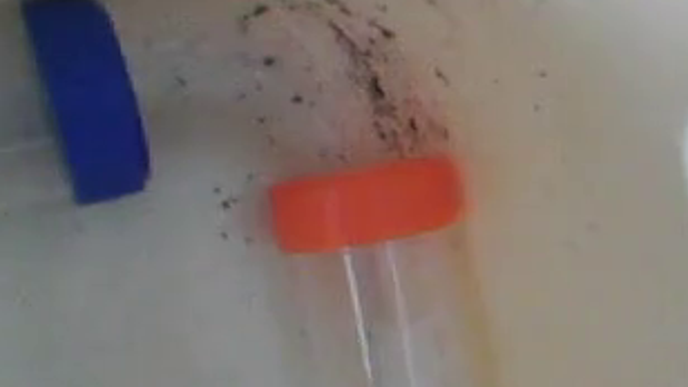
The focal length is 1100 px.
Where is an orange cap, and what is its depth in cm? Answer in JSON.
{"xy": [394, 197], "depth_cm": 20.6}
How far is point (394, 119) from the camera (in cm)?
21.1
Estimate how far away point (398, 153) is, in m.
0.22
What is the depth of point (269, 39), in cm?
21.1
